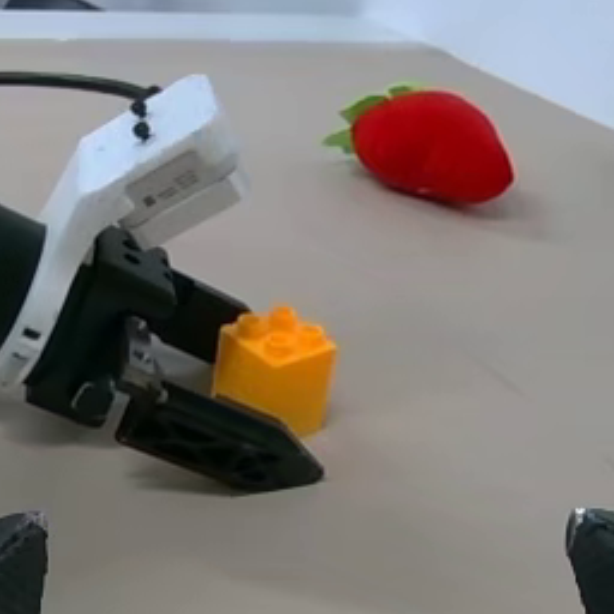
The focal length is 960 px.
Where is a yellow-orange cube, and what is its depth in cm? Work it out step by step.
Position in the image: (274, 358)
Edge pixels: (216, 356), (329, 378)
Size in the image = √((329 − 216)² + (378 − 356)²) = 115 px
Actual size ≈ 4.3 cm
Distance = focal length × actual size ÷ size in the image = 960 × 4.3 ÷ 115 = 35.9 cm
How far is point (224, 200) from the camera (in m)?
0.314
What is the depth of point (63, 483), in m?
0.326
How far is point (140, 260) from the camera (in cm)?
31.2
